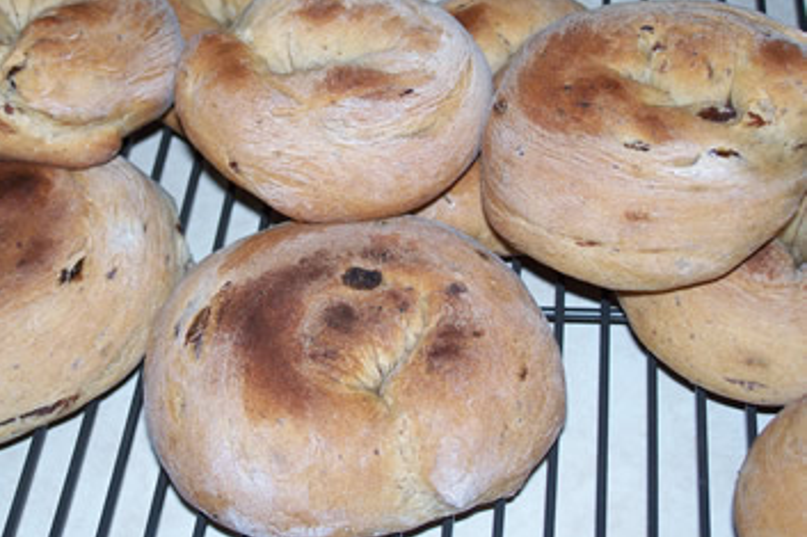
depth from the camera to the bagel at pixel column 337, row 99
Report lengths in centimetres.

52.2

